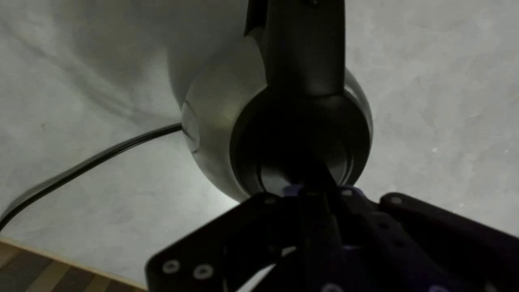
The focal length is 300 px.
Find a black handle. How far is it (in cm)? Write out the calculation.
Location: (306, 48)
Endpoints: (263, 48), (344, 48)
Size in pixels = 344 − 263 = 81 px
Real size ≈ 4.4 cm
Depth = focal length × real size ÷ size in pixels = 300 × 4.4 ÷ 81 = 16.3 cm
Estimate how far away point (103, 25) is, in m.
0.340
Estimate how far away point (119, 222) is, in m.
0.395
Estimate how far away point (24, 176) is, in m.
0.364
